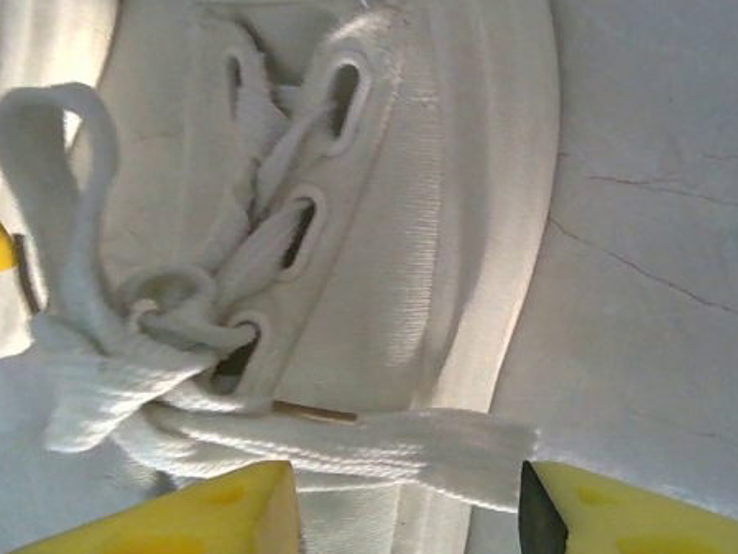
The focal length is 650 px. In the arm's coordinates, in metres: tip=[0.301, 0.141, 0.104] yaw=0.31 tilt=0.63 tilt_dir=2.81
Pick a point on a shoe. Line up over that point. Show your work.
Shoe: at (367, 125)
Going straight down, the gripper lands at: (583, 349)
Error right in the picture ≈ -0.036 m
Error up in the picture ≈ 0.058 m
Picture right, in the arm's axes = (cos(yaw), sin(yaw)) = (cos(0.31), sin(0.31)) = (0.952, 0.305)
Picture up, in the arm's axes = (-sin(yaw), cos(yaw)) = (-0.305, 0.952)
Move = error right * picture right + error up * picture up = -0.036 * (0.952, 0.305) + 0.058 * (-0.305, 0.952) = (-0.052, 0.044) m
New position = tip + move = (0.301, 0.141) + (-0.052, 0.044) = (0.249, 0.185) m
Length of the move = sqrt((-0.052)^2 + 0.044^2) = 0.068 m
Lined up already (within 0.02 m)? 0.068 >= 0.02, so no
